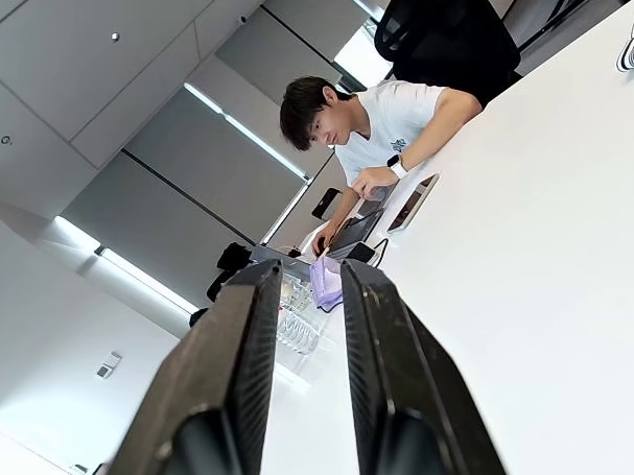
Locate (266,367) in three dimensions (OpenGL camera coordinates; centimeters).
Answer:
(-1.2, -3.0, -7.2)

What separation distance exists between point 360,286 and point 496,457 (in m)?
0.039

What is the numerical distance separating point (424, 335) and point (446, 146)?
0.894 m

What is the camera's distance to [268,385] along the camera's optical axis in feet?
0.245

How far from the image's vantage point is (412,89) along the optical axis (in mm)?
958

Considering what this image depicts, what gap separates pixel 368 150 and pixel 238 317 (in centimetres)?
114.1

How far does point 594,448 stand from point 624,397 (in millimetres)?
35

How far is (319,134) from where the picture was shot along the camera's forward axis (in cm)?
105.2

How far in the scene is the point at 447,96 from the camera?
87.3cm

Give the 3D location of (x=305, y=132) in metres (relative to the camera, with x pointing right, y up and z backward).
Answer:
(-0.037, 0.338, -1.036)

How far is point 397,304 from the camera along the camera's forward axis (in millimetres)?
68

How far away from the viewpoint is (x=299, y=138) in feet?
3.443

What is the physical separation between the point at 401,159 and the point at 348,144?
29.1cm

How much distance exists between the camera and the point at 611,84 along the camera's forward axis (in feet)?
1.308

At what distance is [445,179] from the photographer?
70.3 cm

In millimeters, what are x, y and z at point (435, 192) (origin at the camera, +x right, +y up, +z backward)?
(262, 99, -704)

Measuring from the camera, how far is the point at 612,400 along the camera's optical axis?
7.22 inches
